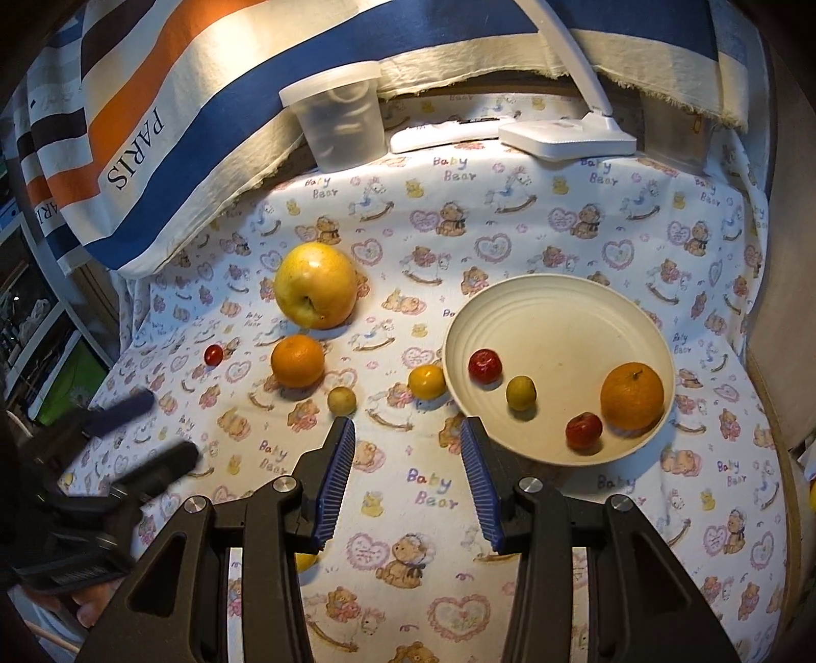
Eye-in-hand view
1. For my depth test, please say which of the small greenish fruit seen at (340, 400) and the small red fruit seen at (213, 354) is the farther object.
small red fruit
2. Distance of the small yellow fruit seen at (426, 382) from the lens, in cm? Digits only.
23.1
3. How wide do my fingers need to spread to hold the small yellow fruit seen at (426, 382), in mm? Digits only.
29
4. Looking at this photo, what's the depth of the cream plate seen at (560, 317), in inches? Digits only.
10.5
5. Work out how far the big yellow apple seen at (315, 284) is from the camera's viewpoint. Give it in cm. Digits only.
28.0
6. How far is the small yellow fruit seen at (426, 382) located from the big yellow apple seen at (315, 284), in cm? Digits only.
13.9
